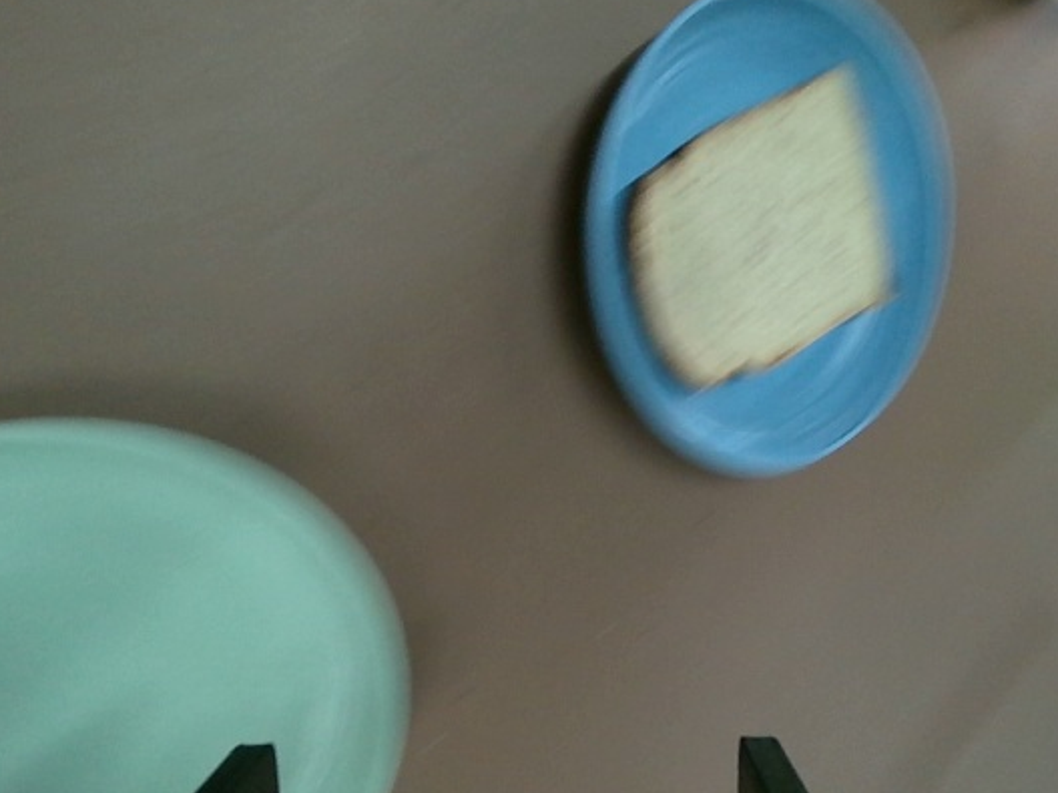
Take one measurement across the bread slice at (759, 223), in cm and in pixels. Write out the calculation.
True size ≈ 10.0 cm
Edge pixels: (714, 129), (816, 339)
Apparent size = √((816 − 714)² + (339 − 129)²) = 233 px
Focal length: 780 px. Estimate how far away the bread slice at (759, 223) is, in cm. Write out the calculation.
Depth = focal length × true size ÷ apparent size = 780 × 10.0 ÷ 233 = 33.5 cm
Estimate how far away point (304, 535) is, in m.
0.254
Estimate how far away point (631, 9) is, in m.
0.303
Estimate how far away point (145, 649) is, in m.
0.243
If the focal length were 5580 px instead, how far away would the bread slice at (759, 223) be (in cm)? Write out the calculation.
Depth = focal length × true size ÷ apparent size = 5580 × 10.0 ÷ 233 = 239.5 cm
